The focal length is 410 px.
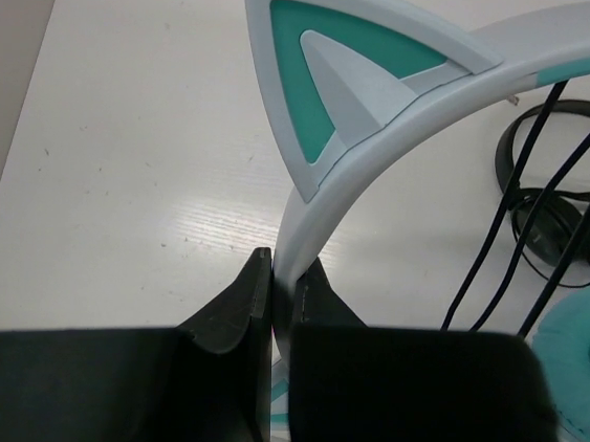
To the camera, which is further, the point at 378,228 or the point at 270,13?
the point at 378,228

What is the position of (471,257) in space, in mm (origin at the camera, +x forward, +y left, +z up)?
(401, -174, -36)

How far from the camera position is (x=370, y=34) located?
0.08 metres

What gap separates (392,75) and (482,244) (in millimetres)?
361

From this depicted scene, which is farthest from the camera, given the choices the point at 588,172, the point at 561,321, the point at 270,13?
the point at 588,172

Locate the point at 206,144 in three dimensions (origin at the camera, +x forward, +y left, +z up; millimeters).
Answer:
(453, 96, 85)

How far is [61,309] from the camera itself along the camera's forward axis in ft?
1.47

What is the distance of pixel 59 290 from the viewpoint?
0.45 metres

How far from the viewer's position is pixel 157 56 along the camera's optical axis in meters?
0.47

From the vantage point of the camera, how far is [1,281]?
1.508 feet

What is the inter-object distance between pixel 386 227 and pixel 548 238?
0.471ft

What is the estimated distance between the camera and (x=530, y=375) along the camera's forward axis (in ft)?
0.10

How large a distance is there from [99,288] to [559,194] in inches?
18.16

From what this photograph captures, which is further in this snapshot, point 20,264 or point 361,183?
point 20,264

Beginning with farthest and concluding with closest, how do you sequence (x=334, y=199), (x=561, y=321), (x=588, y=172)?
(x=588, y=172), (x=561, y=321), (x=334, y=199)

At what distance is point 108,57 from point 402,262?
40.9 cm

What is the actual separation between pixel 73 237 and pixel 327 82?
44.9 cm

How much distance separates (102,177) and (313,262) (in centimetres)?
40.7

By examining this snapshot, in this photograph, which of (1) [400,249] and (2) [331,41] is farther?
(1) [400,249]

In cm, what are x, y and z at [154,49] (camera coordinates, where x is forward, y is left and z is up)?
(47.7, 16.3, 20.0)

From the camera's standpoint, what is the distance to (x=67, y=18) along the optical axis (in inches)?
19.58

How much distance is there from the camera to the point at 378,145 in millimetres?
90

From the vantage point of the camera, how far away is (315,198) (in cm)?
10.0
